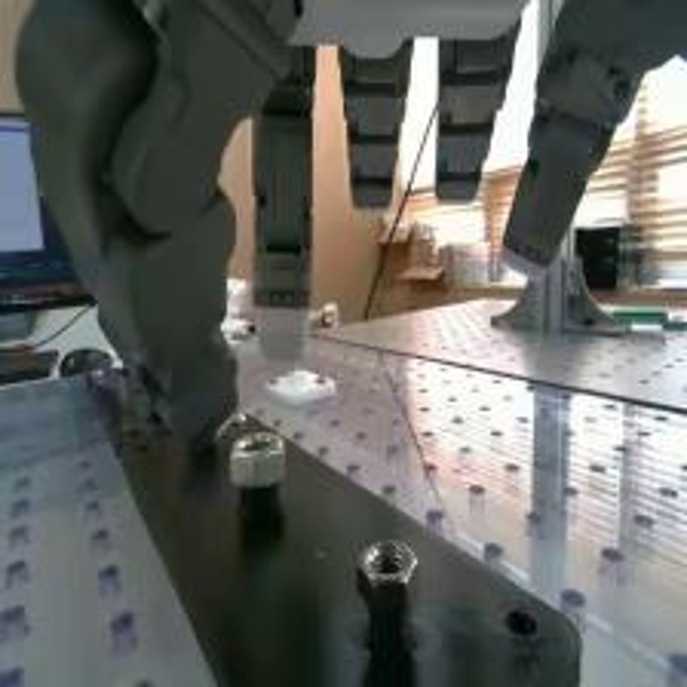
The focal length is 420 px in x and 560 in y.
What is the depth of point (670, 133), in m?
2.036
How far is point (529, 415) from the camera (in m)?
0.236
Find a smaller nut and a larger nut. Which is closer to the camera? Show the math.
Smaller nut: at (259, 461), depth ≈ 14.0 cm
Larger nut: at (387, 571), depth ≈ 9.7 cm
Comparison: 9.7 < 14.0
Answer: larger nut
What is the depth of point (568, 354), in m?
0.358
